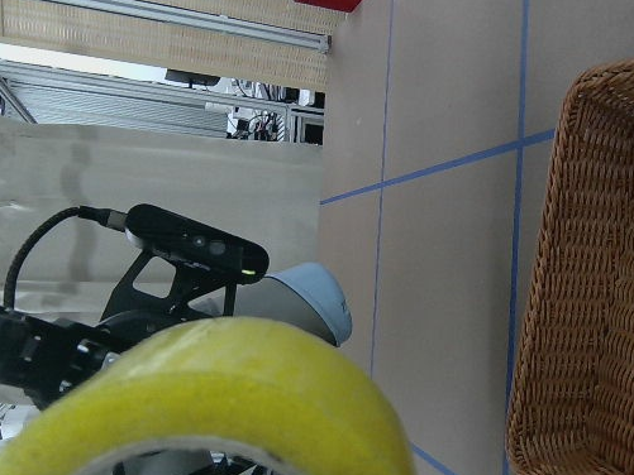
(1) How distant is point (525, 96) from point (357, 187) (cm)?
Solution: 54.4
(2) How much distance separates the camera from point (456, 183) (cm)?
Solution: 76.9
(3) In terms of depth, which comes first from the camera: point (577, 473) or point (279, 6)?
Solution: point (577, 473)
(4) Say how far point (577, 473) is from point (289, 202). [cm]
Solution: 156.6
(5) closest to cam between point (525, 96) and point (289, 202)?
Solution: point (525, 96)
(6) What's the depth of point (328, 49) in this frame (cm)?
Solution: 140.8
